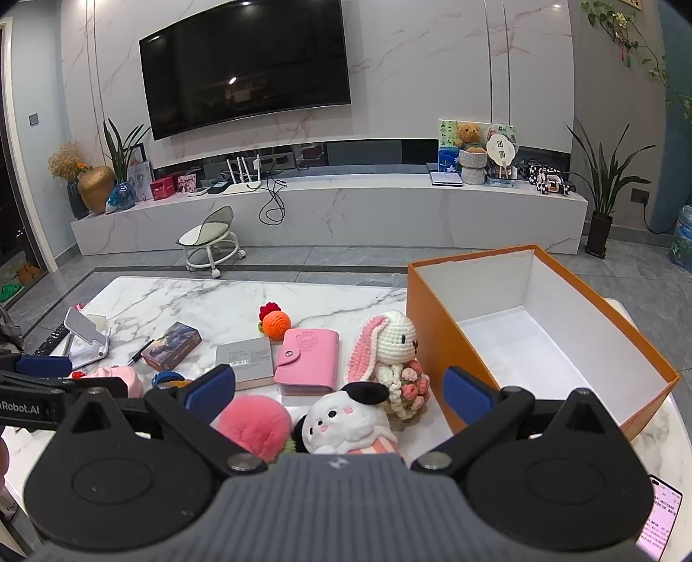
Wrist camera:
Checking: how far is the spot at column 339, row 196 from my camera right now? 5 ft.
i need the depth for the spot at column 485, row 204 5 ft.
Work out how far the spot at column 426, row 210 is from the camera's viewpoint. 5 ft.
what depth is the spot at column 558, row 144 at 4 ft.
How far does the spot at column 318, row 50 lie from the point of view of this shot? 4 ft.
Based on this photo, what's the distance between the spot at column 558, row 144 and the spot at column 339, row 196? 4 ft.
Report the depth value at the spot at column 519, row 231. 5 ft.
